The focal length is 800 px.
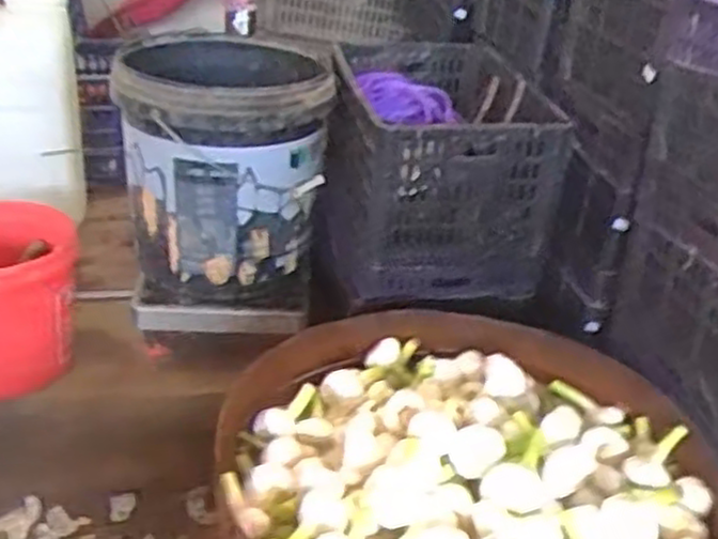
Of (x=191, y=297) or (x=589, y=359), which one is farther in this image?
(x=191, y=297)

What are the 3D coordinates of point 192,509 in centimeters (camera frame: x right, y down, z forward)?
(-30.2, 43.6, 144.8)

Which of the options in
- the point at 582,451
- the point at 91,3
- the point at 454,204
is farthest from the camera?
the point at 91,3

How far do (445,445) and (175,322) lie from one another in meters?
0.586

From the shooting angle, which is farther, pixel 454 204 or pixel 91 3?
pixel 91 3

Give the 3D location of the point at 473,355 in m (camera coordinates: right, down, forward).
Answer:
(0.169, 0.127, 1.182)

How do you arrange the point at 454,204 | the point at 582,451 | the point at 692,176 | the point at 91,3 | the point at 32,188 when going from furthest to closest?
the point at 91,3 → the point at 32,188 → the point at 454,204 → the point at 692,176 → the point at 582,451

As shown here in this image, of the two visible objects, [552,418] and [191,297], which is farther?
[191,297]

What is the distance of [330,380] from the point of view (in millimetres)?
1111

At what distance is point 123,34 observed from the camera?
214.4cm

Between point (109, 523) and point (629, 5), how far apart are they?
1.235m

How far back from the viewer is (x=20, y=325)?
1254mm

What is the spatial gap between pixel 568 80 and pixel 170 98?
67.5 cm

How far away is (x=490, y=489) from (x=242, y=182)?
2.056ft

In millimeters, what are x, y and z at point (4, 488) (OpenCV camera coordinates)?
(-632, 390, 1415)

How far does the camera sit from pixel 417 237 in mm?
1274

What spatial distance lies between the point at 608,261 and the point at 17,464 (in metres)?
1.069

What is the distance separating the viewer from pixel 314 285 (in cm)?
136.8

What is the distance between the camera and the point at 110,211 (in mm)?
1879

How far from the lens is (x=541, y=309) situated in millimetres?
1349

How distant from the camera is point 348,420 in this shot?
1003 millimetres

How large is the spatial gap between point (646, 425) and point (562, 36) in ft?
2.355

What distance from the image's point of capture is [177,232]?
1.340 m
